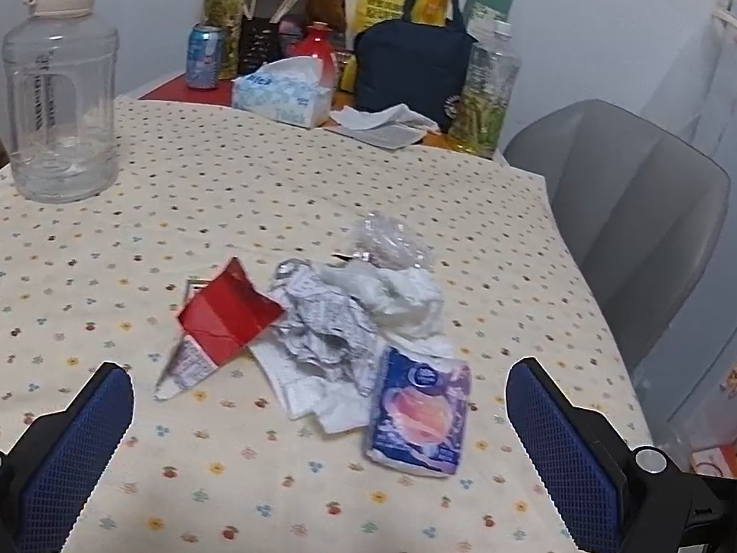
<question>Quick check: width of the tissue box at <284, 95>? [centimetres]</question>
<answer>15.0 cm, roughly.</answer>
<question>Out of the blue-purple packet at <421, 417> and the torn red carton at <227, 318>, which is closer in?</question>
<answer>The blue-purple packet is closer.</answer>
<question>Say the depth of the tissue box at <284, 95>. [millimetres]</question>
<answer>678 mm from the camera.</answer>
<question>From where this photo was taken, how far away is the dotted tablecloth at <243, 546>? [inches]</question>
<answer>It's roughly 7.4 in from the lens.</answer>
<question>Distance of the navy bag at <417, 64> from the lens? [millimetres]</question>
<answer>Roughly 766 mm from the viewpoint.</answer>
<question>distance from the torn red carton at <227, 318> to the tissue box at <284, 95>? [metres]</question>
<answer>That's roughly 0.467 m.</answer>
